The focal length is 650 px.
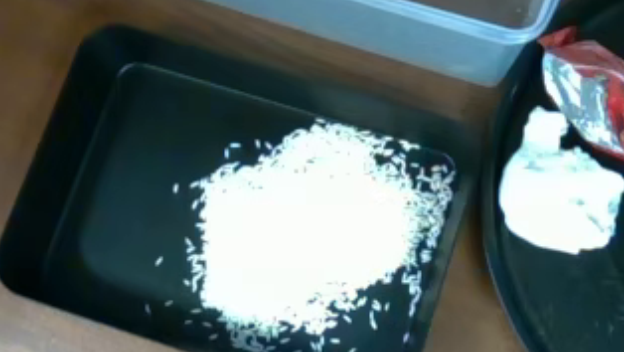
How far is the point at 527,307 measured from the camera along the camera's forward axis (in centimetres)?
40.0

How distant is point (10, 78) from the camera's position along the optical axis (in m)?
0.488

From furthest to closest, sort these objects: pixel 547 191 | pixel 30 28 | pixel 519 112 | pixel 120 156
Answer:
pixel 30 28 → pixel 120 156 → pixel 519 112 → pixel 547 191

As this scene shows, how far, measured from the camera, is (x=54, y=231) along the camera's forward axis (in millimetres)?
451

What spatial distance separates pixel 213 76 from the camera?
0.464m

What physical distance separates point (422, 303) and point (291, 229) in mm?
100

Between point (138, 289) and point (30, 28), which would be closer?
point (138, 289)

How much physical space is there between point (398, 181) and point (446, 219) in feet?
0.134

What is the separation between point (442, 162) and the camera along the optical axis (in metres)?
0.434

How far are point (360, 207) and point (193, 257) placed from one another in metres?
0.116

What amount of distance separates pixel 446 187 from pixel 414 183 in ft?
0.070

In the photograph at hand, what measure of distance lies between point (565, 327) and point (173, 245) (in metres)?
0.263

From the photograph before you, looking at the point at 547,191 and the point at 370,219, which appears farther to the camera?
the point at 370,219

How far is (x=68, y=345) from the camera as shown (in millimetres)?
429

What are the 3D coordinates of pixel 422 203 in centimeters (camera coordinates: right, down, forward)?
(7.4, 1.9, 42.8)

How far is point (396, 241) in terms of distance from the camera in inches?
16.66

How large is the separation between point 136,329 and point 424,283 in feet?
0.628

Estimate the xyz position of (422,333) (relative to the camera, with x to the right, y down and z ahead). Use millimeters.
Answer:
(71, 100, 401)

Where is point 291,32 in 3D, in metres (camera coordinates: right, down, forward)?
(-0.013, -0.100, 0.474)

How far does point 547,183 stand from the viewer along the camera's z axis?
0.393 m

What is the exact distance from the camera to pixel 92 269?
17.41 inches

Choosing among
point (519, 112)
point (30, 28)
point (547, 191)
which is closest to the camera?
point (547, 191)

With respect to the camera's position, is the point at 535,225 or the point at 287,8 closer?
the point at 535,225
